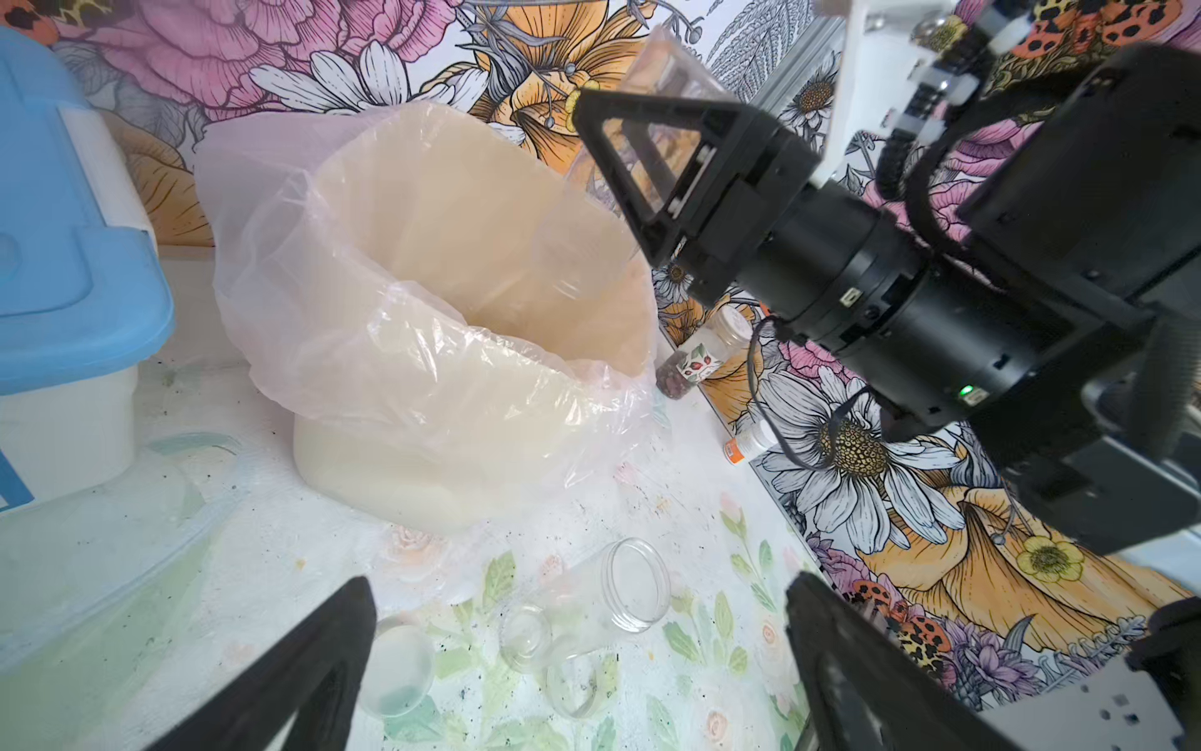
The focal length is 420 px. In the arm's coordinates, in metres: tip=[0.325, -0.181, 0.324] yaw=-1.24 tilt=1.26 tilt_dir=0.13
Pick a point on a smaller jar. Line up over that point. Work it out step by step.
Smaller jar: at (526, 635)
Going straight down, the gripper lands at: (344, 717)
Gap right in the picture: about 0.135 m
Gap up in the picture: about 0.060 m
Picture right, in the arm's axes = (cos(yaw), sin(yaw)) = (cos(-1.24), sin(-1.24)) = (0.325, -0.946)
Picture up, in the arm's axes = (-sin(yaw), cos(yaw)) = (0.946, 0.325)
Move = gap right * picture right + gap up * picture up = 0.135 * (0.325, -0.946) + 0.060 * (0.946, 0.325) = (0.101, -0.108) m
Goal = tip + move = (0.325, -0.181) + (0.101, -0.108) = (0.426, -0.289) m
Distance to move = sqrt(0.101^2 + (-0.108)^2) = 0.148 m
Lined up before moving (within 0.02 m)? 0.148 >= 0.02, so no
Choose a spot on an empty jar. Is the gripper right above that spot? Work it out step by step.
Empty jar: at (634, 592)
Going straight down, the gripper lands at: (344, 717)
Gap right in the picture: about 0.129 m
Gap up in the picture: about 0.054 m
Picture right, in the arm's axes = (cos(yaw), sin(yaw)) = (cos(-1.24), sin(-1.24)) = (0.325, -0.946)
Picture up, in the arm's axes = (-sin(yaw), cos(yaw)) = (0.946, 0.325)
Move = gap right * picture right + gap up * picture up = 0.129 * (0.325, -0.946) + 0.054 * (0.946, 0.325) = (0.093, -0.104) m
Goal = tip + move = (0.325, -0.181) + (0.093, -0.104) = (0.418, -0.285) m
Distance to move = sqrt(0.093^2 + (-0.104)^2) = 0.140 m
Lined up (within 0.02 m)? 0.140 >= 0.02, so no
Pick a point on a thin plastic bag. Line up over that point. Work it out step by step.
Thin plastic bag: at (292, 215)
Going straight down, the gripper lands at: (344, 717)
Gap right in the picture: about -0.113 m
Gap up in the picture: about 0.144 m
Picture right, in the arm's axes = (cos(yaw), sin(yaw)) = (cos(-1.24), sin(-1.24)) = (0.325, -0.946)
Picture up, in the arm's axes = (-sin(yaw), cos(yaw)) = (0.946, 0.325)
Move = gap right * picture right + gap up * picture up = -0.113 * (0.325, -0.946) + 0.144 * (0.946, 0.325) = (0.099, 0.154) m
Goal = tip + move = (0.325, -0.181) + (0.099, 0.154) = (0.424, -0.027) m
Distance to move = sqrt(0.099^2 + 0.154^2) = 0.183 m
Lined up before moving (within 0.02 m)? 0.183 >= 0.02, so no
